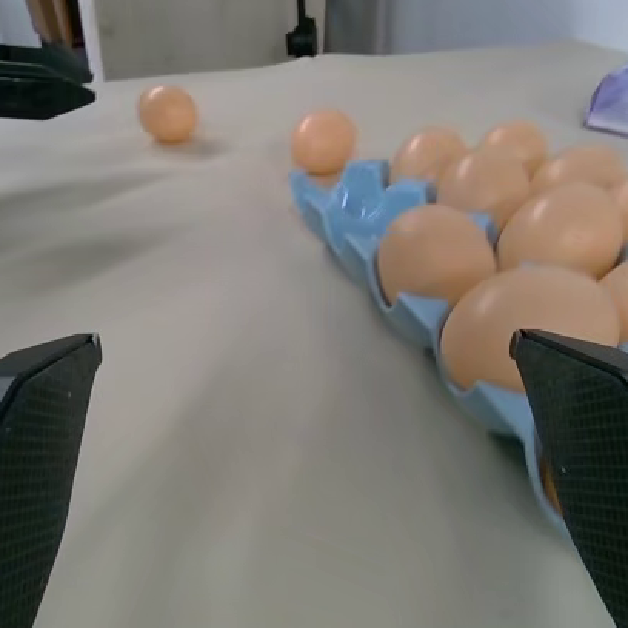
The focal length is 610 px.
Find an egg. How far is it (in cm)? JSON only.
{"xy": [559, 300], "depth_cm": 18.1}
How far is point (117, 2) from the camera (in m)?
0.98
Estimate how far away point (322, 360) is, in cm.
23.2
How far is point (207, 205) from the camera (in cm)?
36.0
